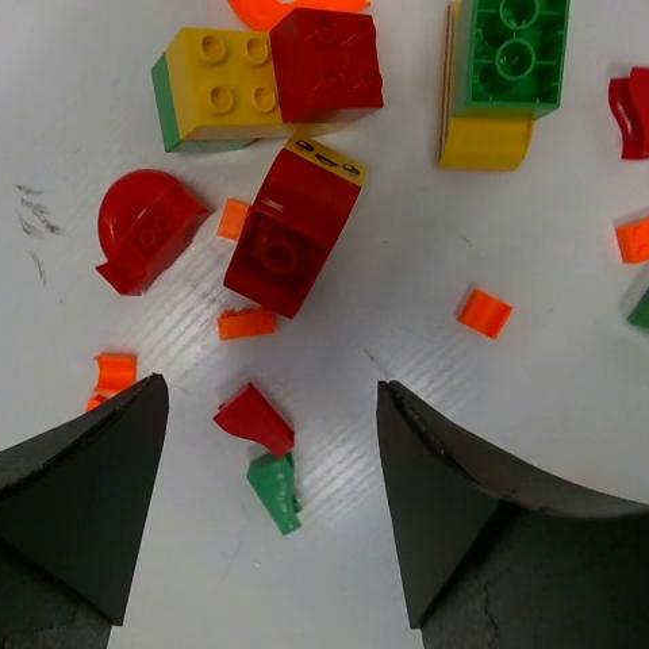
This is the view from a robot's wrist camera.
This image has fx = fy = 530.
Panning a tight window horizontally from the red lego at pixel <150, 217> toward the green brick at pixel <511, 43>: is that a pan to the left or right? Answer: right
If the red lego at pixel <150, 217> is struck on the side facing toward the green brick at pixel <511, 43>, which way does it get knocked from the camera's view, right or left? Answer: left
